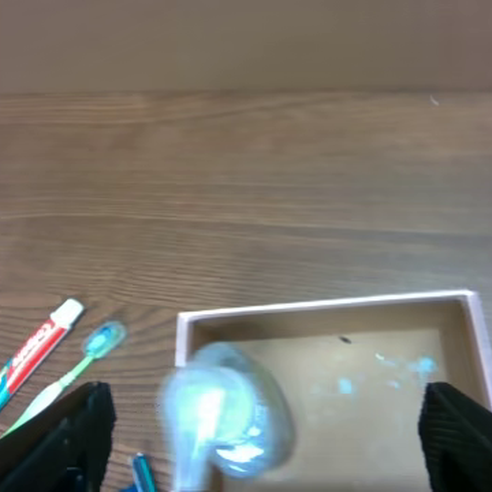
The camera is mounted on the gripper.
The forward distance from the fingertips along the gripper's pointing direction to the green toothbrush @ (107,336) is 25 cm.
Moving straight along its axis, the tool tip reaches the level of the small bottle @ (223,401) after 10 cm.
I need to move sideways to line up with the green toothbrush @ (107,336), and the move is 14 cm to the left.
